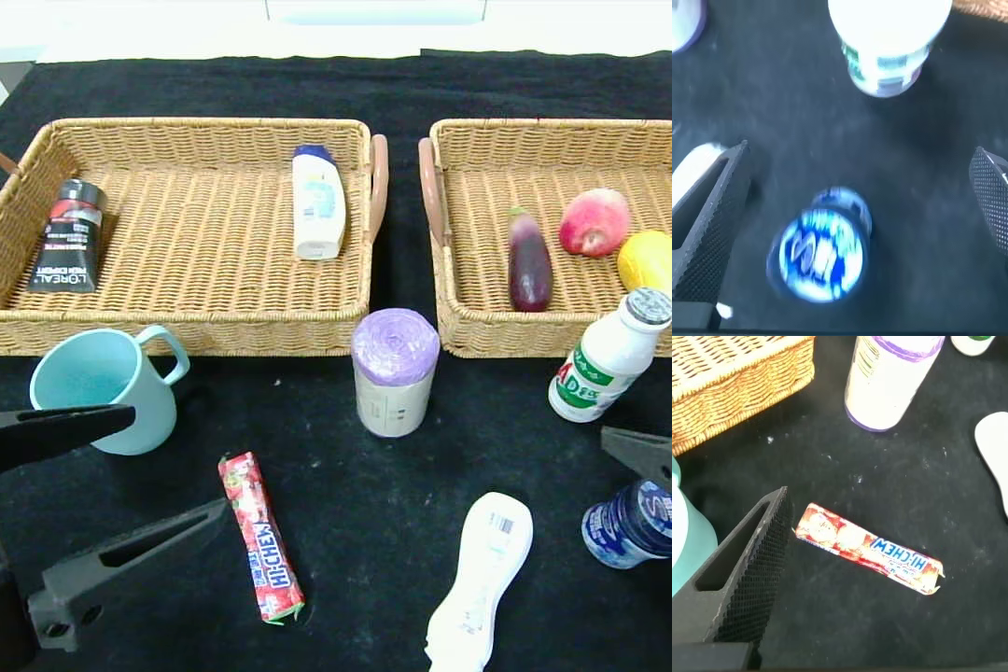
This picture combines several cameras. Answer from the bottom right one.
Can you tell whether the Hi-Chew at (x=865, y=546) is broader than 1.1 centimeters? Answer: yes
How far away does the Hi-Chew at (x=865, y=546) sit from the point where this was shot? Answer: 248 millimeters
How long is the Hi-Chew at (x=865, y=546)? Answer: 126 millimeters
